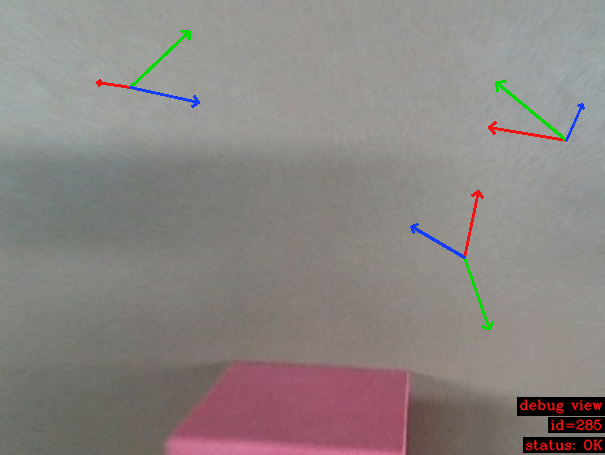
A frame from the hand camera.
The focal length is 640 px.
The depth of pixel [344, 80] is 19.7 cm.
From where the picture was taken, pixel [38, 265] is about 22.2 cm away.
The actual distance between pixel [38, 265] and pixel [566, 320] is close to 17.3 cm.
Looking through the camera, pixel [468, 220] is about 19.6 cm away.
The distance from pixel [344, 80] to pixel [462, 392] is 10.6 cm.
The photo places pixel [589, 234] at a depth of 19.0 cm.
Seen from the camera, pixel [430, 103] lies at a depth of 19.3 cm.
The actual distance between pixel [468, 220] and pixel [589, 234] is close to 3.8 cm.
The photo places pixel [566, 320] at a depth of 19.4 cm.
